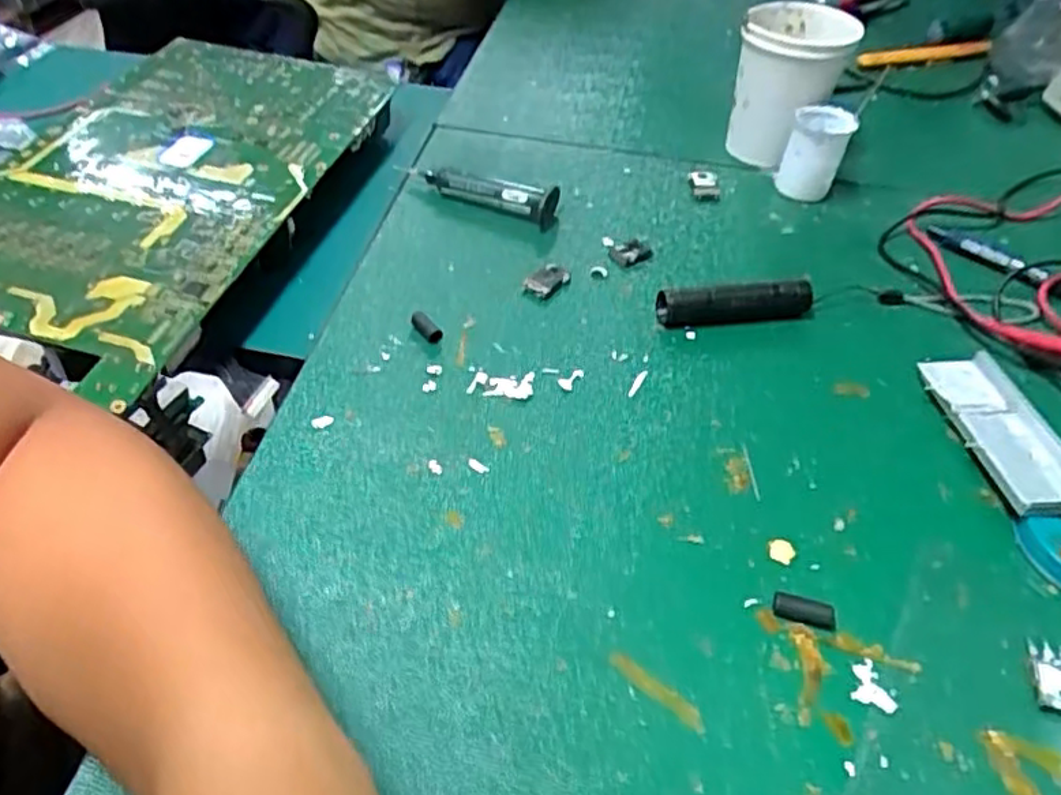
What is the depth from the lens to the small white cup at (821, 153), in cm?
52.8
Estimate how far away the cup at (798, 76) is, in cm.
55.4
